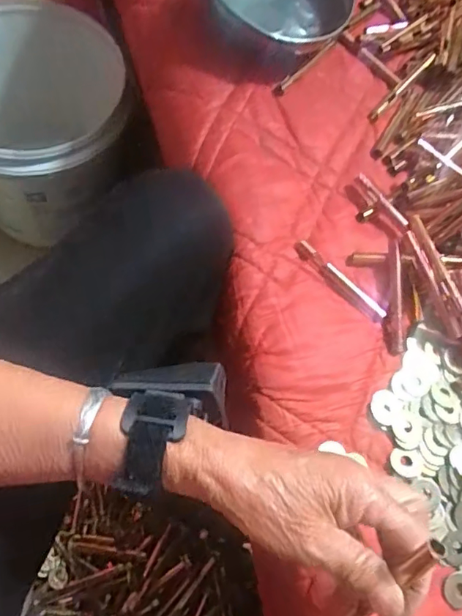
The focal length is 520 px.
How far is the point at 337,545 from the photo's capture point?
0.267 m

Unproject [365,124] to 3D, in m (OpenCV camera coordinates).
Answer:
(0.125, -0.171, 0.482)

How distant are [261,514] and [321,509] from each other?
0.031m

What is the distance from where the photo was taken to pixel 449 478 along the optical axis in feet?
1.217

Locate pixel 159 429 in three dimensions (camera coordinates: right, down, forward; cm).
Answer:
(-3.9, 6.6, 28.0)

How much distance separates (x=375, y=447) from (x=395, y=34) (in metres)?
0.395

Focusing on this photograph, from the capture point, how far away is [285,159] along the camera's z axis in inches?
17.95

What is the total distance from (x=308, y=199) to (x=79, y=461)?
28.5cm

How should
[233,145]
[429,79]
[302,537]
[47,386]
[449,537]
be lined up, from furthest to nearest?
[429,79]
[233,145]
[449,537]
[47,386]
[302,537]

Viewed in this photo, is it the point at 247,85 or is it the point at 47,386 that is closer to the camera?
the point at 47,386

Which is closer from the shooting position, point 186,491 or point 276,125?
point 186,491

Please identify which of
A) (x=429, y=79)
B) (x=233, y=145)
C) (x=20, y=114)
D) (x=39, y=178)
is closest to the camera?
(x=233, y=145)

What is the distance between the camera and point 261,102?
0.468 m

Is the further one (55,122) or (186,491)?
(55,122)

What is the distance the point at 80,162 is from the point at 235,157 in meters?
0.305

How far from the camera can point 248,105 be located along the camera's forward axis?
465 millimetres

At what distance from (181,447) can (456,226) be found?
0.959ft

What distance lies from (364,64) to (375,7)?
82 millimetres

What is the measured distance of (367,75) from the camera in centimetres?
50.5

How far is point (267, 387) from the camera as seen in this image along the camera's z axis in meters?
0.381

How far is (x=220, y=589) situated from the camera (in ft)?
1.919

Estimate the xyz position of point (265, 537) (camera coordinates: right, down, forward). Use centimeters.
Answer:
(1.7, 11.6, 26.7)

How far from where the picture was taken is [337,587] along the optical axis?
1.104 feet
